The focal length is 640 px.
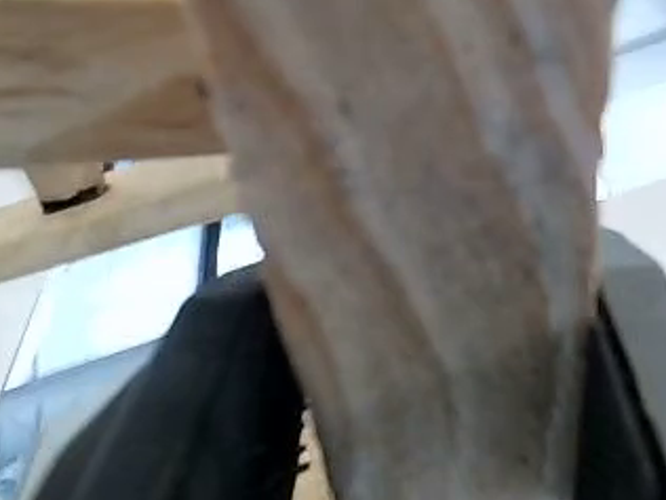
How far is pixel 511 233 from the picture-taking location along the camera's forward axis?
0.196 ft

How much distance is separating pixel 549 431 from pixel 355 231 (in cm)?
3.3

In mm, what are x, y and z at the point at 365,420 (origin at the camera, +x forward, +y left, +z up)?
(70, -4, -19)

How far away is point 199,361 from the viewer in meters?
0.066

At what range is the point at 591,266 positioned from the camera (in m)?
0.062

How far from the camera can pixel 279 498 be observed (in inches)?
3.04

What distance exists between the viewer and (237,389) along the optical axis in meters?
0.065

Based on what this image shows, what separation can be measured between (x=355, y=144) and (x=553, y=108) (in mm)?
18

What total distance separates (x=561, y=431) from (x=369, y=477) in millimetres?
22

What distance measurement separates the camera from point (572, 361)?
66 millimetres

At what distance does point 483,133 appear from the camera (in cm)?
5.7

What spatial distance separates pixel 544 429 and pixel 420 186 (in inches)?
1.28

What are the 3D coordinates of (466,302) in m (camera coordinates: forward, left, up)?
(0.063, -0.013, -0.005)

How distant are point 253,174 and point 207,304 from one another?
21 millimetres

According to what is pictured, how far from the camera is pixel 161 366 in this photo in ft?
0.215

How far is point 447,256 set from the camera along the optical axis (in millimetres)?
61

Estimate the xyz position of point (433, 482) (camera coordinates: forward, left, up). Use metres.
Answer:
(0.075, -0.012, -0.027)

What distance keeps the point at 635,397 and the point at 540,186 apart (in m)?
0.021
